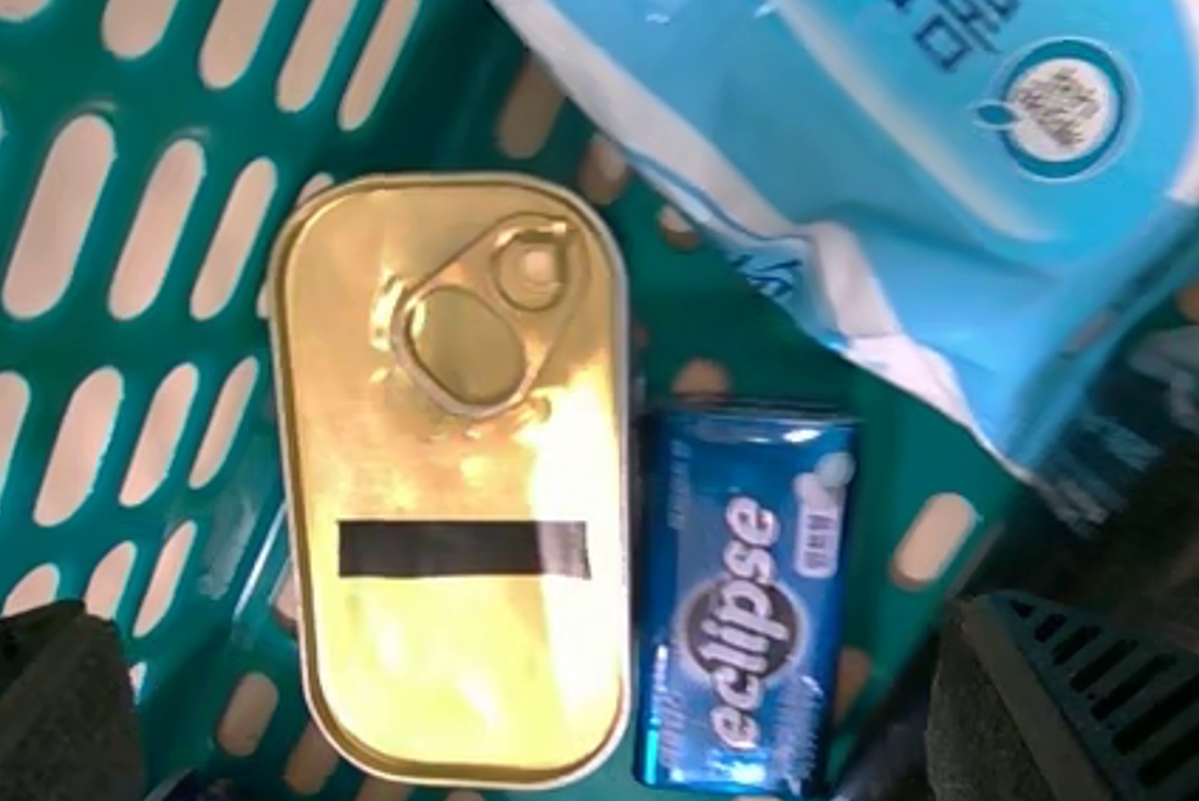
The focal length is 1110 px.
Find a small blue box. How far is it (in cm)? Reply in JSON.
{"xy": [745, 485], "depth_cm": 19.9}
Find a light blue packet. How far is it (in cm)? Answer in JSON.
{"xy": [991, 108], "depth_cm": 16.1}
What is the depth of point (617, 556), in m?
0.180
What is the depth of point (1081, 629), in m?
0.106
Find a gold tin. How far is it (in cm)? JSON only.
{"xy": [451, 324], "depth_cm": 17.3}
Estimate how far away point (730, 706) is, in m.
0.212
